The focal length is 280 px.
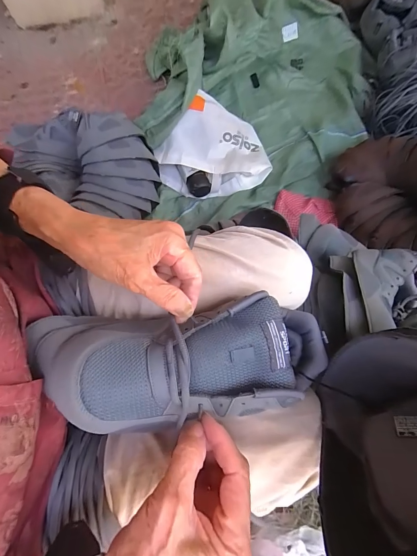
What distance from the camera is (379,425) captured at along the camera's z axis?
0.280m

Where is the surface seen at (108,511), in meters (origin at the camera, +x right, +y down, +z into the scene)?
(-0.091, 0.212, 0.257)

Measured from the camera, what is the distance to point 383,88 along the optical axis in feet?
2.737

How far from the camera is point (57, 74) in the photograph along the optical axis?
85.6 centimetres

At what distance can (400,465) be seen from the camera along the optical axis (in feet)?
0.783

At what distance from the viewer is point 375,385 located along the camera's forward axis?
0.313 m

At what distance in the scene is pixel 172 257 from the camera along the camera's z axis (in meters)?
0.243

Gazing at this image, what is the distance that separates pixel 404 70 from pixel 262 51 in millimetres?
423

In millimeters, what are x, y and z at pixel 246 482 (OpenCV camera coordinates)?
(27, 145, 201)

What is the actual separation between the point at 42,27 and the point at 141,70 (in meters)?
0.317

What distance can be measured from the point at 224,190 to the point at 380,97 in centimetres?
54.1

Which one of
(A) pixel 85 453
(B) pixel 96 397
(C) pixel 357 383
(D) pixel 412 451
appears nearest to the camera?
(B) pixel 96 397

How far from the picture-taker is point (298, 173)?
2.671 feet

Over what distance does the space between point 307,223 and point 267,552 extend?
0.656m

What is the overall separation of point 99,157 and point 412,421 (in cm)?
68.1

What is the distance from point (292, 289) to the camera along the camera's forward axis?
31.1 cm

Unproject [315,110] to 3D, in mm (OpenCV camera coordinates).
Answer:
(325, -509, 863)

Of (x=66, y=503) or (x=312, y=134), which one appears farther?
(x=312, y=134)

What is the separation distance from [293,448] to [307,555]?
1.490 ft

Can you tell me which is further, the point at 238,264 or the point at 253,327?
the point at 238,264

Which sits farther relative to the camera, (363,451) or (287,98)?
(287,98)

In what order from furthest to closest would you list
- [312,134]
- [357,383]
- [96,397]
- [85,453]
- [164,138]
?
[312,134] > [164,138] > [357,383] > [85,453] > [96,397]

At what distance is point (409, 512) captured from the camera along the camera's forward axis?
0.674 ft
